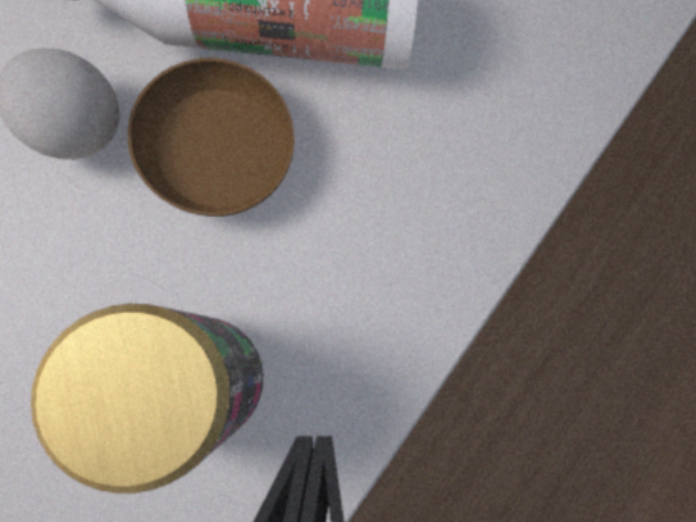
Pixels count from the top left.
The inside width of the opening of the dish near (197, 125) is 0.09 metres.
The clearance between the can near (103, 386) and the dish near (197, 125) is 0.06 metres.
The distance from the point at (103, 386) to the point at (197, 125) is 0.18 metres.
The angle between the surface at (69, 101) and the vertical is 53 deg.
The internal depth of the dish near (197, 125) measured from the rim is 0.02 metres.
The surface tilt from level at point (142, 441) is 0 deg.
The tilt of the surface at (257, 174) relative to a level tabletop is 0 deg.
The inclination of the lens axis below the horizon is 81 deg.
